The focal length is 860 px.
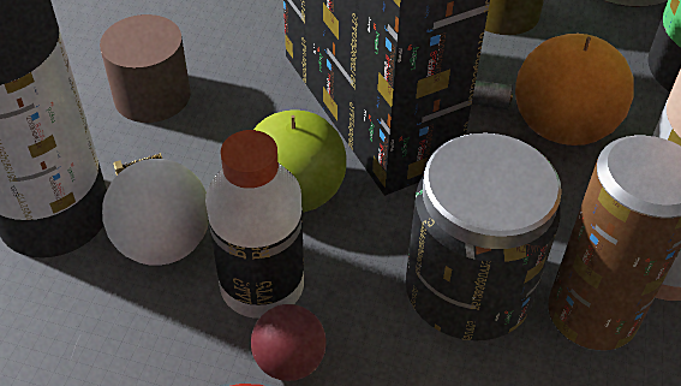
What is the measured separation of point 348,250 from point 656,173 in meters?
0.204

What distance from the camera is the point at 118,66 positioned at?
58.9 cm

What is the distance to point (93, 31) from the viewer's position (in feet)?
2.278

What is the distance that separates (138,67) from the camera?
1.925 feet

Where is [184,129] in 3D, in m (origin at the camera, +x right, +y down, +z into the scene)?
(-0.115, -0.047, 0.625)

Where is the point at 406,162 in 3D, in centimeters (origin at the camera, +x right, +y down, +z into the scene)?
(4.4, -2.0, 57.0)

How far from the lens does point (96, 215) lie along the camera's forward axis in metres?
0.554

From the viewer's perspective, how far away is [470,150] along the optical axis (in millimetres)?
471

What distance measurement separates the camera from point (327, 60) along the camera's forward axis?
59.4 centimetres

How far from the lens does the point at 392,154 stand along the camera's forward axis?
0.556 metres

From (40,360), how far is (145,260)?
8.4cm

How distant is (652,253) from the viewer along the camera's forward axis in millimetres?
435

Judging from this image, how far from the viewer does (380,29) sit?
49.6 cm

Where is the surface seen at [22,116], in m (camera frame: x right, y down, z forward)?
(-0.173, -0.042, 0.457)
